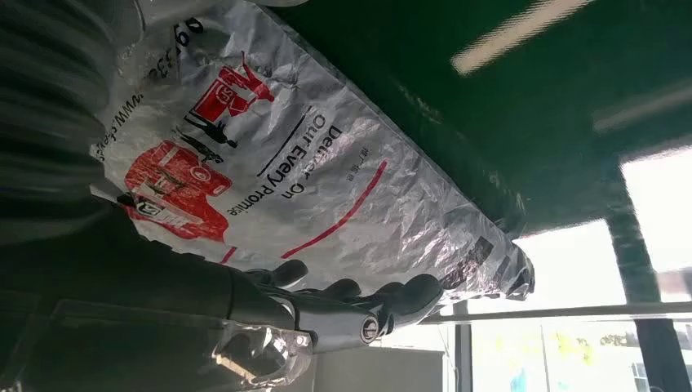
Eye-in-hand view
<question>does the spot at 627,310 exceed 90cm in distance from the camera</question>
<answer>nope</answer>
